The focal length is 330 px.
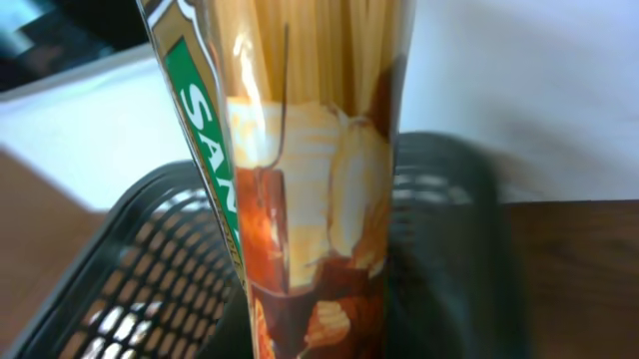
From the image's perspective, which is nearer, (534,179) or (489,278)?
(489,278)

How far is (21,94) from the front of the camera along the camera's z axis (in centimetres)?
63.3

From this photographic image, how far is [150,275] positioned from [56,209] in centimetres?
69.5

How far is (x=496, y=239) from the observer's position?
0.732ft

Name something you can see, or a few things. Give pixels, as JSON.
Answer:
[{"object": "spaghetti packet", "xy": [300, 170]}]

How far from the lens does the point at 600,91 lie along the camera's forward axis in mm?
359

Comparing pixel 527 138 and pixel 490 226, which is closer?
pixel 490 226

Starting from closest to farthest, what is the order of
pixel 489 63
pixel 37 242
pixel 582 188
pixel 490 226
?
pixel 490 226 < pixel 489 63 < pixel 582 188 < pixel 37 242

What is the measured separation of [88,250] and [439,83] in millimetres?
461

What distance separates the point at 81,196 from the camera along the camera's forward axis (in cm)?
92.7

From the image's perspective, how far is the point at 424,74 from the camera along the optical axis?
0.40 m

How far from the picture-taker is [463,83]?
391mm

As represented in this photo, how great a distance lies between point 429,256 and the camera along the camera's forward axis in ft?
1.33

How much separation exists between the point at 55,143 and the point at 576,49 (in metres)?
0.95

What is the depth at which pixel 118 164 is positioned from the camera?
0.72 meters

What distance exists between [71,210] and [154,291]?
708mm

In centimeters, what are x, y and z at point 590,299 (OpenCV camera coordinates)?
(33.8, 15.0, 39.6)

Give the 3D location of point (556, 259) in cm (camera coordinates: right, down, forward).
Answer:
(32.8, 11.2, 43.9)
